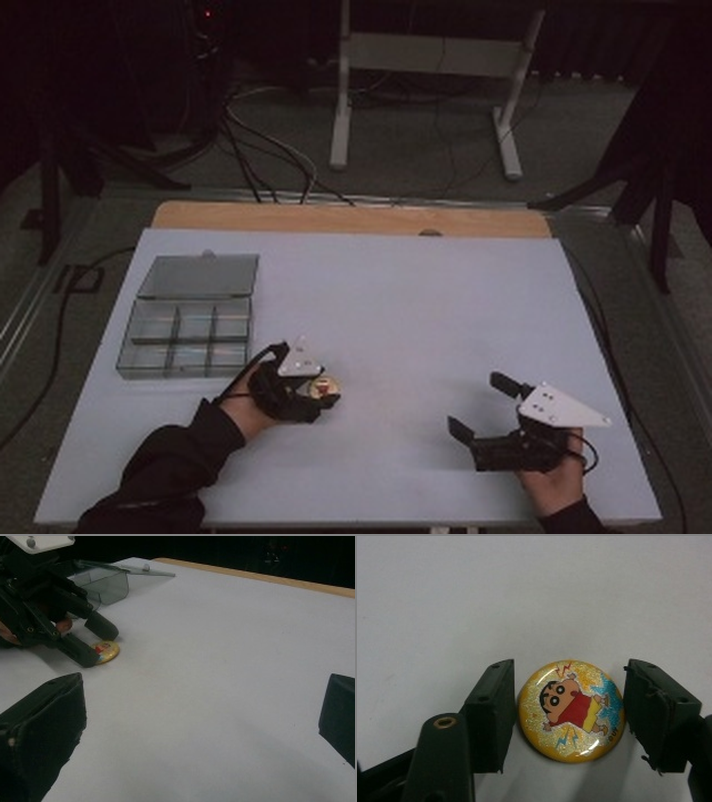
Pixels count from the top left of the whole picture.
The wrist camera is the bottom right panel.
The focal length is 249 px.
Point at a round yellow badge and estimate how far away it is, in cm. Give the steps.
Position in the image: (572, 730)
Opposite edges: (518, 712), (623, 712)
Size in pixels = 623 − 518 = 105 px
True size ≈ 4.4 cm
Depth = focal length × true size / size in pixels = 249 × 4.4 / 105 = 10.4 cm
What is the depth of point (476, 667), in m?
0.119
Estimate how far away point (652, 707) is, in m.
0.075
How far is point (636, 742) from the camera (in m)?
0.102
